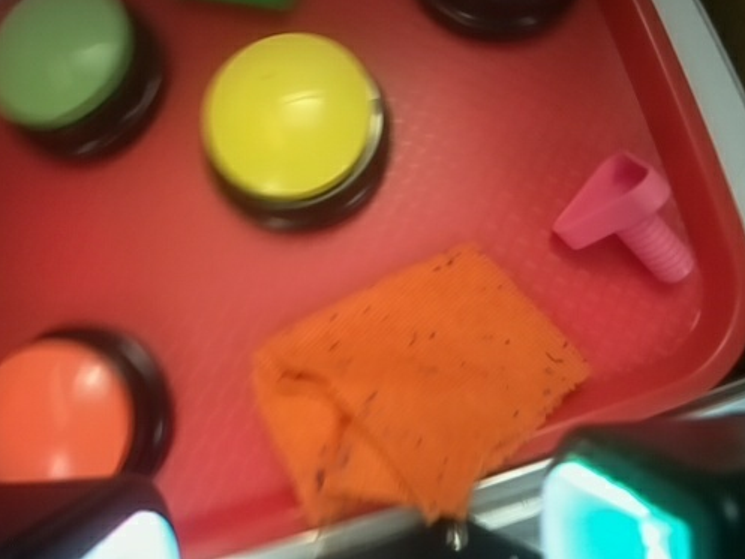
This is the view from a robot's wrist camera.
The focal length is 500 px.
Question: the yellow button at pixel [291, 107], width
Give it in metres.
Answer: 0.070 m

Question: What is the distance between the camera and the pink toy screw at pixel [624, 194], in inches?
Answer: 8.5 in

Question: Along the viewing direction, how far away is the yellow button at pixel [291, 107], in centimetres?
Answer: 19.9 cm

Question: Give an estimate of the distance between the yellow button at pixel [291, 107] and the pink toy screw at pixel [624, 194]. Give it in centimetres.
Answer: 14.9 cm

